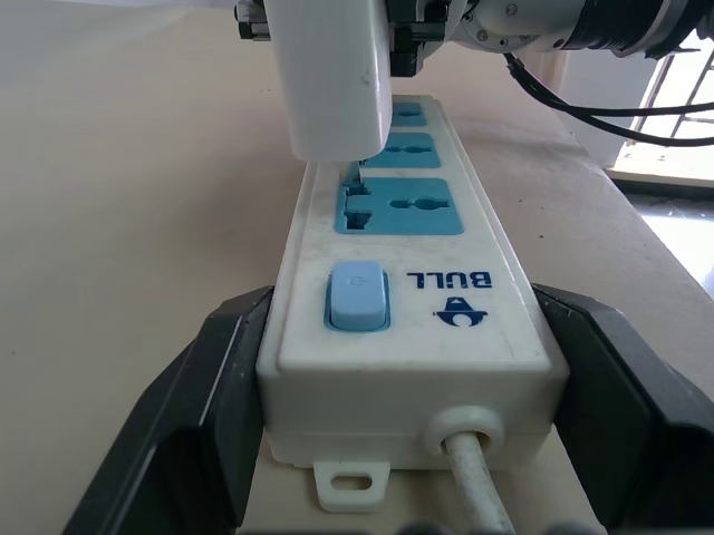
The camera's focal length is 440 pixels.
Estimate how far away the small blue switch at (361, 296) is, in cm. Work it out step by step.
Real size ~ 1.1 cm
Opposite edges: (329, 296), (386, 296)
Size in pixels = 386 - 329 = 57 px
Distance from the camera = focal length * real size / size in pixels = 440 * 1.1 / 57 = 8.5 cm
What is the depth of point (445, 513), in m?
0.093
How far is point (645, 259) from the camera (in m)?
0.175
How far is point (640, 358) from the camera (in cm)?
6.7
